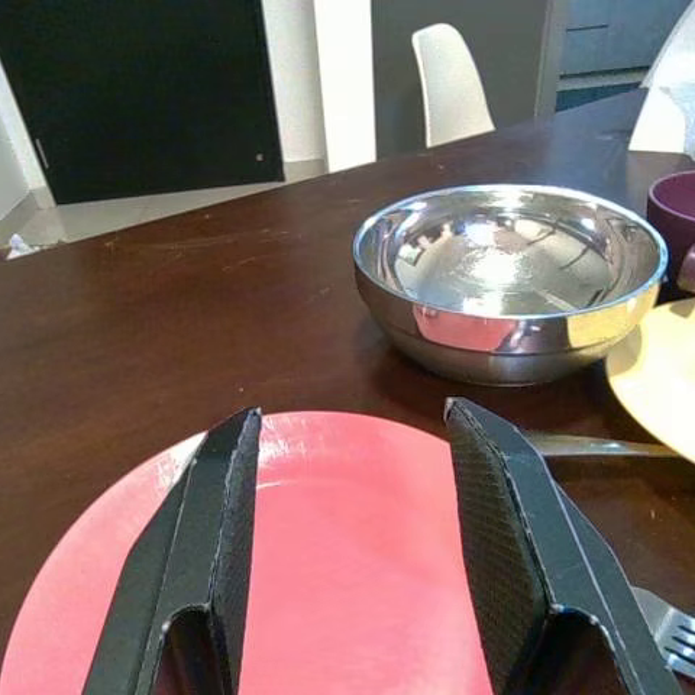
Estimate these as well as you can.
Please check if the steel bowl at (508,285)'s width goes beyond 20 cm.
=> No.
